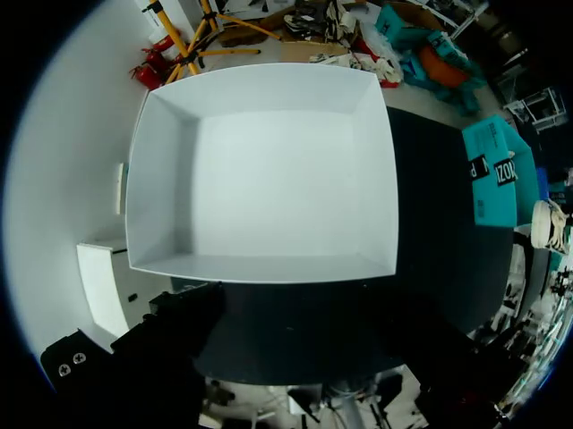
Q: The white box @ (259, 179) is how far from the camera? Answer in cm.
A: Around 34.2 cm.
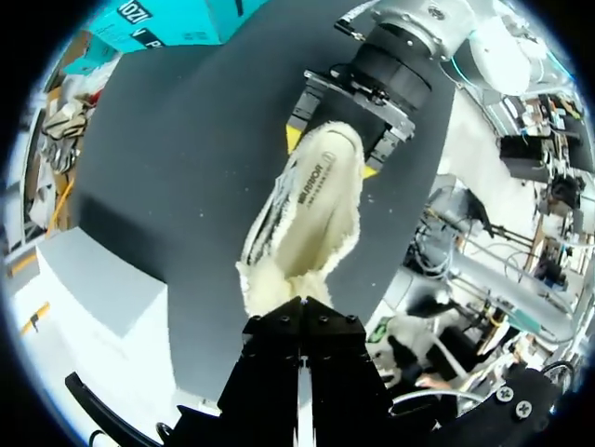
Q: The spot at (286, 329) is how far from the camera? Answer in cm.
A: Around 7.9 cm.
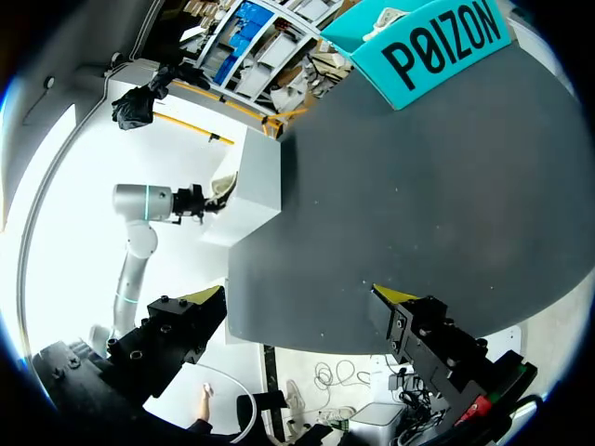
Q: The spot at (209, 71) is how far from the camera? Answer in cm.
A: Around 186.4 cm.
